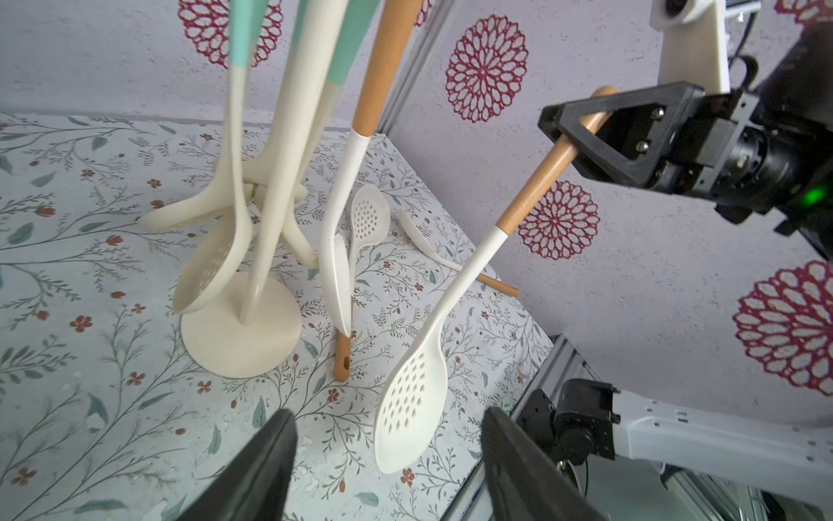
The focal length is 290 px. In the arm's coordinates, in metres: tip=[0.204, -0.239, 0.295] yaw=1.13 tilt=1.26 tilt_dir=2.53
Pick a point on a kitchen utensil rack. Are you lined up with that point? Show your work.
Kitchen utensil rack: pixel (280, 157)
Spot straight below the gripper: (256, 504)
Gap right in the image ≈ -0.072 m, after correcting for the viewing angle (in raw pixels, the point is right of the landing spot)
Gap up in the image ≈ 0.160 m
Image right, in the arm's axes = (cos(yaw), sin(yaw)) = (cos(1.13), sin(1.13)) = (0.427, 0.904)
Image up, in the arm's axes = (-sin(yaw), cos(yaw)) = (-0.904, 0.427)
Move = gap right · image right + gap up · image up = -0.072 · (0.427, 0.904) + 0.160 · (-0.904, 0.427) = (-0.175, 0.003) m
Target = tip + move = (0.204, -0.239) + (-0.175, 0.003) = (0.029, -0.236) m
Length of the move = √((-0.175)² + 0.003²) = 0.175 m
Lined up (within 0.02 m)? 0.175 ≥ 0.02, so no
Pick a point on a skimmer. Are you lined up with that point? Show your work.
Skimmer: pixel (411, 405)
Spot straight below the gripper: (256, 504)
Gap right in the image ≈ 0.107 m
Gap up in the image ≈ 0.067 m
Image right, in the arm's axes = (cos(yaw), sin(yaw)) = (cos(1.13), sin(1.13)) = (0.427, 0.904)
Image up, in the arm's axes = (-sin(yaw), cos(yaw)) = (-0.904, 0.427)
Move = gap right · image right + gap up · image up = 0.107 · (0.427, 0.904) + 0.067 · (-0.904, 0.427) = (-0.015, 0.125) m
Target = tip + move = (0.204, -0.239) + (-0.015, 0.125) = (0.189, -0.114) m
Length of the move = √((-0.015)² + 0.125²) = 0.126 m
Lined up (within 0.02 m)? 0.126 ≥ 0.02, so no
